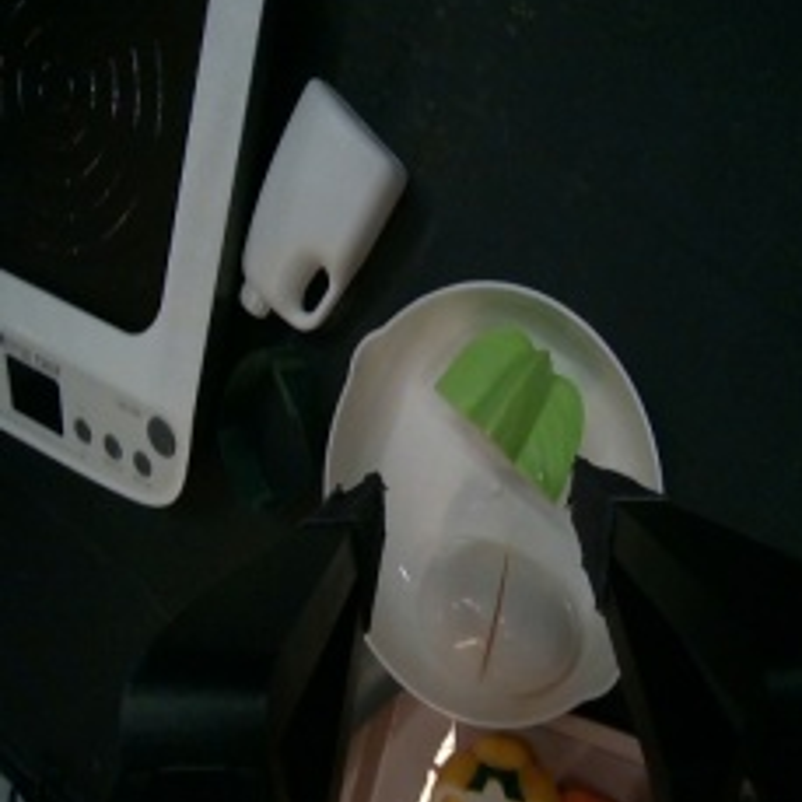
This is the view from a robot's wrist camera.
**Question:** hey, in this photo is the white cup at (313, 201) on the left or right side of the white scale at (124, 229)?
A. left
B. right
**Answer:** B

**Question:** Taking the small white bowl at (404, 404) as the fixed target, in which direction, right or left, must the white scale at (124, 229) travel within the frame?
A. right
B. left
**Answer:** A

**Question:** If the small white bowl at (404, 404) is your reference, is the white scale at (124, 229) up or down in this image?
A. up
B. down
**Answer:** A

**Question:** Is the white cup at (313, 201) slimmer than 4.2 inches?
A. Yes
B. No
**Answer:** A

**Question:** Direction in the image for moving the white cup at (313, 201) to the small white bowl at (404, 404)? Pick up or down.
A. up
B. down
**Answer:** B

